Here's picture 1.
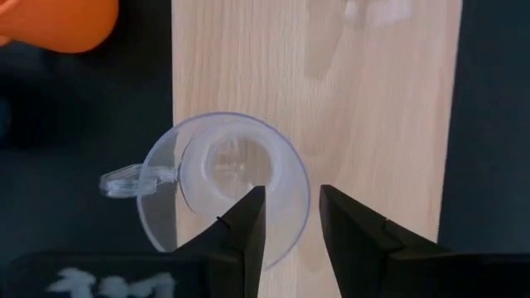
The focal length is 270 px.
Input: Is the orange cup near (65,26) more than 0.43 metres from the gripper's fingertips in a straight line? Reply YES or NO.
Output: NO
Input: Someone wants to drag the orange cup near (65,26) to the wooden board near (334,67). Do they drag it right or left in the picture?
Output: right
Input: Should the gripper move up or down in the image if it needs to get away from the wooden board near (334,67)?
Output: down
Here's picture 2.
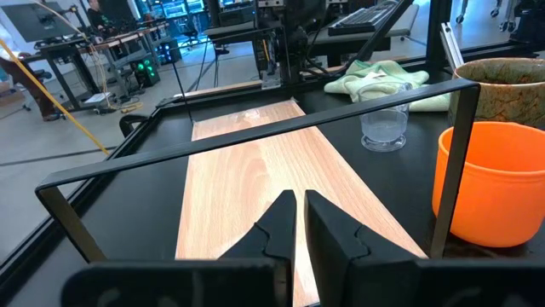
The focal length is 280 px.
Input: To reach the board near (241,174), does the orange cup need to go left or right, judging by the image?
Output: left
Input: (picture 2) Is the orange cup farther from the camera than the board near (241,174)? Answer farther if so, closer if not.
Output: closer
